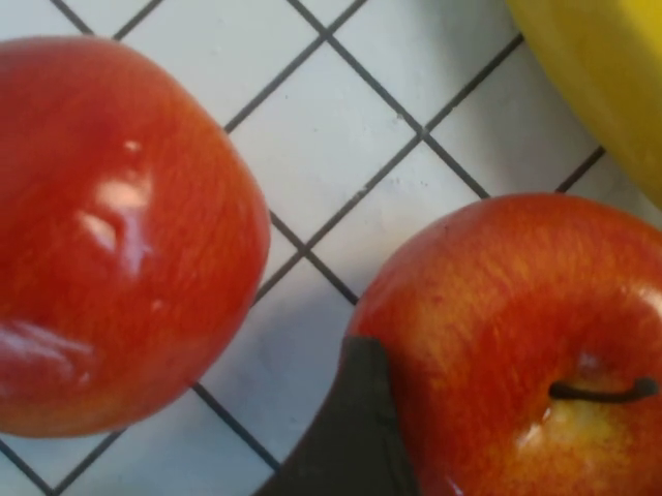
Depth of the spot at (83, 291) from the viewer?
Close to 10.2 centimeters.
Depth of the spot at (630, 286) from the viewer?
Close to 9.6 centimeters.
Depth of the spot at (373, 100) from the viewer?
Close to 17.6 centimeters.
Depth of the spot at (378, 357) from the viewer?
Close to 10.3 centimeters.
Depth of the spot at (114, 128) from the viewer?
Close to 10.6 centimeters.
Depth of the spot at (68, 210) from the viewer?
Close to 10.1 centimeters.
